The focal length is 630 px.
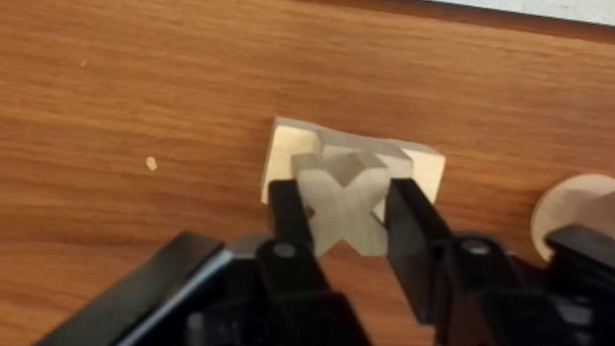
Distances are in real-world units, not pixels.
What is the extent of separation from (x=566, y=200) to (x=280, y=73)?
0.122m

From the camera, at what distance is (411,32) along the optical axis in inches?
9.82

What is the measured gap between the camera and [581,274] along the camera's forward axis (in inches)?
4.84

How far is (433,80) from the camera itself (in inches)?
9.99

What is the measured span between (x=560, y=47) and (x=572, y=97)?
20mm

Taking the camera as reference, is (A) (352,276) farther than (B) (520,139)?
No

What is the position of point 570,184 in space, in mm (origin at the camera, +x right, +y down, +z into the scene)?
(103, 4, 260)

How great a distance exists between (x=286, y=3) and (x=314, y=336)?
0.173 meters

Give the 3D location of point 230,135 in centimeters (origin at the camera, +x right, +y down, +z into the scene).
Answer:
(-3.1, -1.5, 25.2)

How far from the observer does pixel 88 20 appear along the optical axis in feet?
0.785

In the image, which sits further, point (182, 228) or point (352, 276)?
point (182, 228)

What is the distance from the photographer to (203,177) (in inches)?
10.02

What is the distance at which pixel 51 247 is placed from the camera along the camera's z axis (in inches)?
10.08

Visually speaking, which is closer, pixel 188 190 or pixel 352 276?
pixel 352 276

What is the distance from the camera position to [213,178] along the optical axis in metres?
0.255

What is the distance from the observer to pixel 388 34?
9.80 inches

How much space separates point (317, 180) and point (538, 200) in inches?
4.85

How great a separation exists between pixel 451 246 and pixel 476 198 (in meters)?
0.140

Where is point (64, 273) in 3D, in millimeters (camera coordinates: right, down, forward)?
(-103, 43, 259)

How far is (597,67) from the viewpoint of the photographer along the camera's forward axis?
25.7 centimetres

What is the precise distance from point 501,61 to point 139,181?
0.152 meters
